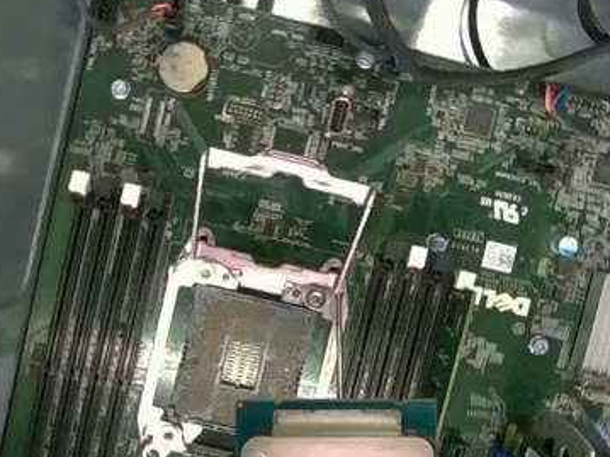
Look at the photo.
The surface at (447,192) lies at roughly 28.3 centimeters from the camera.
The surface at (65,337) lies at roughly 28.1 centimeters from the camera.
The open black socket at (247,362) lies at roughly 28.2 centimeters from the camera.
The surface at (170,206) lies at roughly 28.0 centimeters from the camera.
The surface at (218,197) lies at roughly 28.0 centimeters from the camera.
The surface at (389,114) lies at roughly 28.1 centimeters from the camera.
